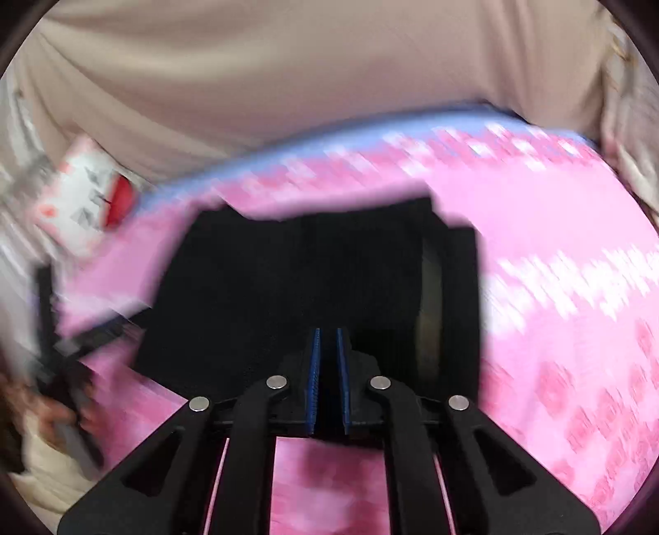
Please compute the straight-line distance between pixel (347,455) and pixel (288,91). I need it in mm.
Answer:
479 millimetres
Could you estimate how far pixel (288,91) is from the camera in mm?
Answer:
349 millimetres
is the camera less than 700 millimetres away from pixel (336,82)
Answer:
yep
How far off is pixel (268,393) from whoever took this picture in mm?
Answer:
71 millimetres
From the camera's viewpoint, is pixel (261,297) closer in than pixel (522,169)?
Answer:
yep
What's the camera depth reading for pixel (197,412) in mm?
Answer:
61 millimetres
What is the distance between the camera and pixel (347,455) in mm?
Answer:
135 millimetres
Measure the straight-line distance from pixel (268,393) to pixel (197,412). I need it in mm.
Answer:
24 millimetres
